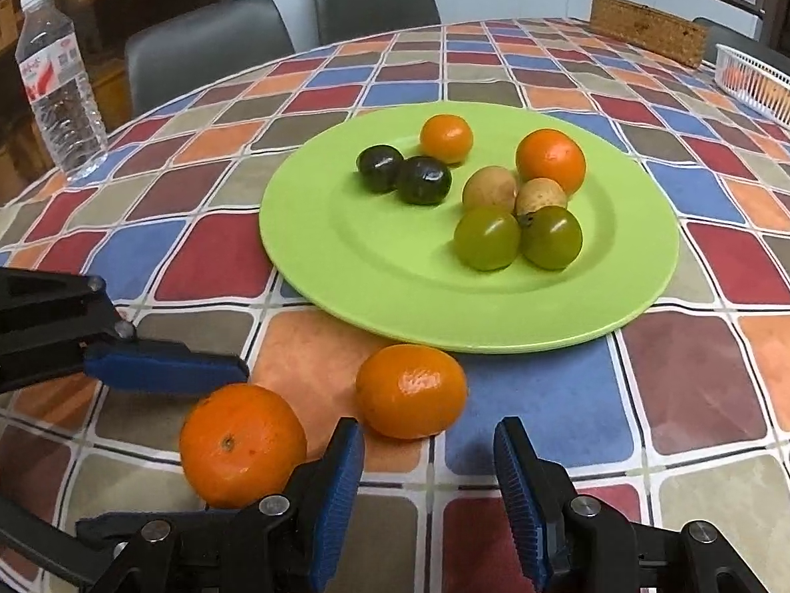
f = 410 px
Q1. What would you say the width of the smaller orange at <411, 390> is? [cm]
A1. 3.5 cm

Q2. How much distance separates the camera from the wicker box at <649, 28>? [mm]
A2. 589 mm

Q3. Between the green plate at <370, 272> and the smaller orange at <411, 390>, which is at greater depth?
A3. the green plate

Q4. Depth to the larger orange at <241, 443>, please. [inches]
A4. 3.9 in

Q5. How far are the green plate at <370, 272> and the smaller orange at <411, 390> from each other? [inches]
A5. 2.5 in

